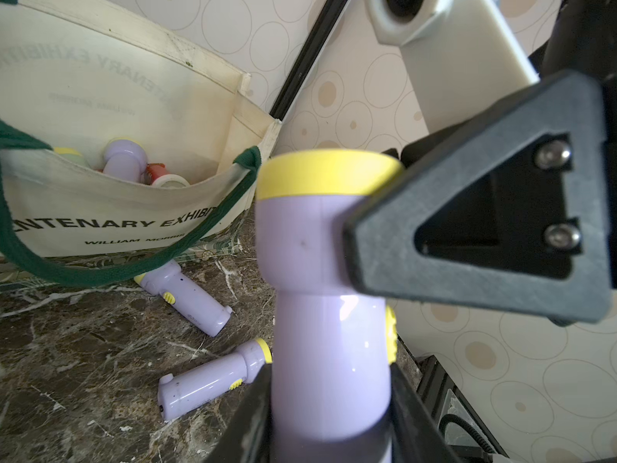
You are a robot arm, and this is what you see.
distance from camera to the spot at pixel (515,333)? 0.484 m
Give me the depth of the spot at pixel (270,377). 0.088 m
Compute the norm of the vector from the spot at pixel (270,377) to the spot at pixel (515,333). 0.599 m
